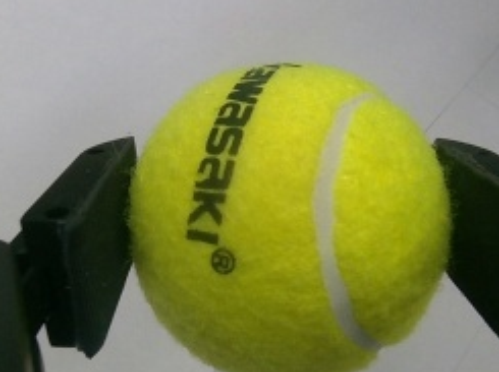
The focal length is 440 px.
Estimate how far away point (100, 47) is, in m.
0.303
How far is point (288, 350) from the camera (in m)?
0.082
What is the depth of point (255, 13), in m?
0.332
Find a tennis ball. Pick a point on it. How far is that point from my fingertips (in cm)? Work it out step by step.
Where the fingertips would meet: at (274, 188), depth ≈ 10.8 cm
Tennis ball: at (288, 216), depth ≈ 7.6 cm
Ahead = object depth − fingertip depth = 7.6 − 10.8 = -3.2 cm
Right of the fingertips ≈ 0.1 cm
Down from the fingertips ≈ 0.6 cm
Total distance = √(ahead² + right² + down²) = √((-3.2)² + 0.1² + 0.6²) = 3.3 cm
